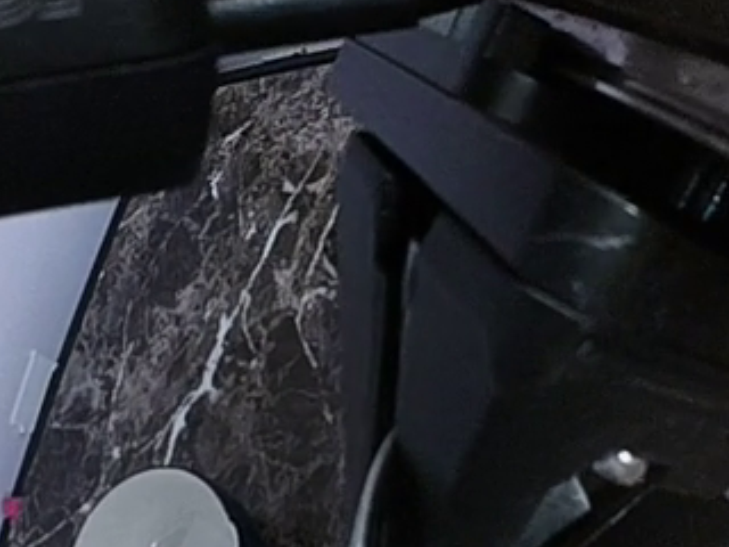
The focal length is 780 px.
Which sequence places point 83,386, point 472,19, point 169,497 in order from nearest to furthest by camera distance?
point 472,19
point 169,497
point 83,386

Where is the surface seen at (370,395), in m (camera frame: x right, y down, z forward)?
(0.001, 0.014, 0.093)

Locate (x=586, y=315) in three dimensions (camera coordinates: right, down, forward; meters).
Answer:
(0.016, 0.003, 0.056)

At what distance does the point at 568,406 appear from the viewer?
61mm

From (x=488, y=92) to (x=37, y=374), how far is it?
1.919 feet

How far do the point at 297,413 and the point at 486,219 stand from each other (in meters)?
0.402

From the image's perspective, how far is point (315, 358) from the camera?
0.467 metres

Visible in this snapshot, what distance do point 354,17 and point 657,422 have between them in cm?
4.3

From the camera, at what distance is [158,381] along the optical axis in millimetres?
514

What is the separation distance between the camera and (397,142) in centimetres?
8.3

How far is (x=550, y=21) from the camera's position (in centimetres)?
6.9

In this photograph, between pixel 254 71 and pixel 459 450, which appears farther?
pixel 254 71

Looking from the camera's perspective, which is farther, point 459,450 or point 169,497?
point 169,497

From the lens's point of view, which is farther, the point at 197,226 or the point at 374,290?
the point at 197,226

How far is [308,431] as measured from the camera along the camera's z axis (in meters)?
0.442

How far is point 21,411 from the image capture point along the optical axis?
22.19 inches

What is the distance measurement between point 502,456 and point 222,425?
42.4cm

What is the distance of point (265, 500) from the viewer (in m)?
0.430

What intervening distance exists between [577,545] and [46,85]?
9.0cm

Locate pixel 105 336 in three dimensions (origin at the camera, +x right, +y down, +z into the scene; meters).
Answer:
(-0.193, 0.045, 0.562)

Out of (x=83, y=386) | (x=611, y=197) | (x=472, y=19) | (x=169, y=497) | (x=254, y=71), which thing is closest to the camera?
(x=611, y=197)

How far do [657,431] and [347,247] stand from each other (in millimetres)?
46

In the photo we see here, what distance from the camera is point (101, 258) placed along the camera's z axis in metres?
0.620
